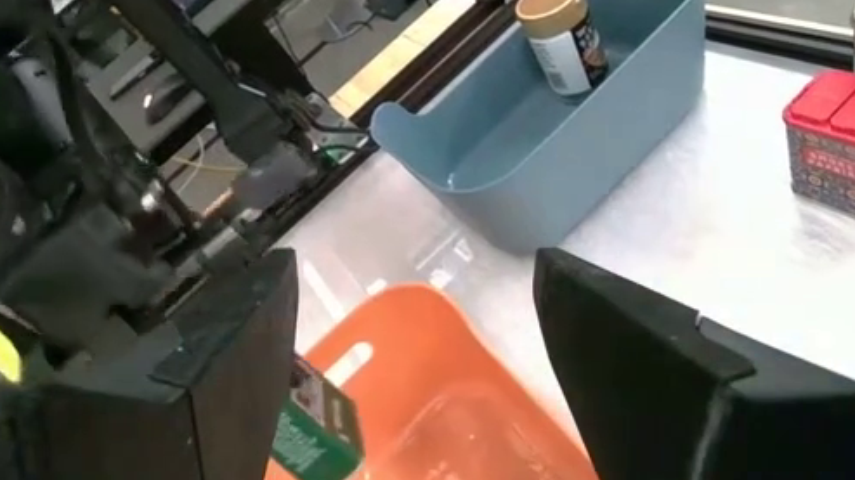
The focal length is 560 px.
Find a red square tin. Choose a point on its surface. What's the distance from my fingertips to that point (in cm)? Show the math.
Where the fingertips would meet: pixel (425, 271), depth ≈ 10.9 cm
Red square tin: pixel (850, 113), depth ≈ 32.6 cm
Forward = object depth - fingertip depth = 32.6 - 10.9 = 21.7 cm
Right of the fingertips ≈ 27.1 cm
Down from the fingertips ≈ -5.5 cm
Total distance = √(forward² + right² + down²) = √(21.7² + 27.1² + (-5.5)²) = 35.2 cm
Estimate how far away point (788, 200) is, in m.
0.397
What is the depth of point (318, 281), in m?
0.607
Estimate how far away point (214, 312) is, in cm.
7.7
